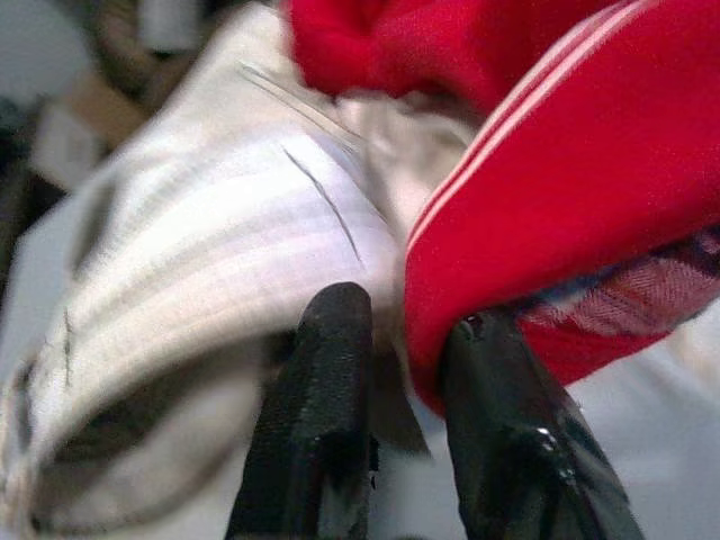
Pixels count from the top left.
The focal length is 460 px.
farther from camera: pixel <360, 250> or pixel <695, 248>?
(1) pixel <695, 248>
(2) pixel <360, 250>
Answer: (2) pixel <360, 250>
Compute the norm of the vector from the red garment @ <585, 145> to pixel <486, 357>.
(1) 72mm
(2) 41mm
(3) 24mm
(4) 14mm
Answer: (2) 41mm
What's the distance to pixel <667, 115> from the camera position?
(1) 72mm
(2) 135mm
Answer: (1) 72mm
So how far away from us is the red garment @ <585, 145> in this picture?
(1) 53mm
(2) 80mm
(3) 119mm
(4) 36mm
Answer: (2) 80mm
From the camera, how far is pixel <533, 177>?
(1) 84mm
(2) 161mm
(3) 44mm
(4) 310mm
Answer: (1) 84mm
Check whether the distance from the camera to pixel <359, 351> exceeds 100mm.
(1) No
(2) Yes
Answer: (1) No
